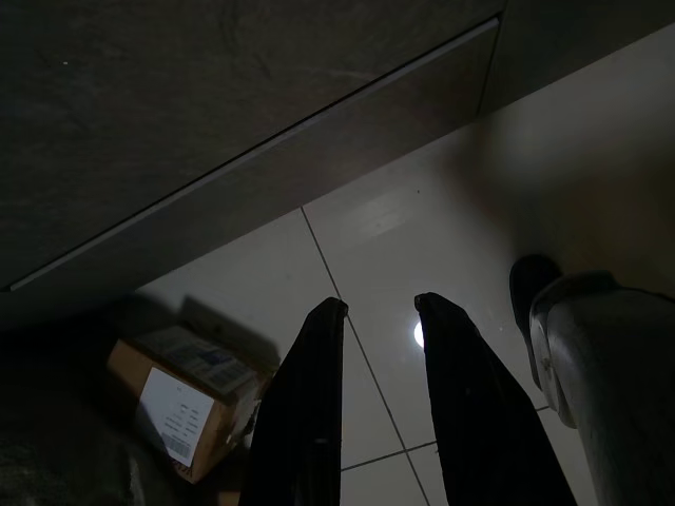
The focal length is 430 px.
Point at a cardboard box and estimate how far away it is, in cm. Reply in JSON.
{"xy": [188, 394], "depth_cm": 57.1}
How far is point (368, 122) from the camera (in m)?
0.392
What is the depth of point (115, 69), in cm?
19.3
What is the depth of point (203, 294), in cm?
77.2
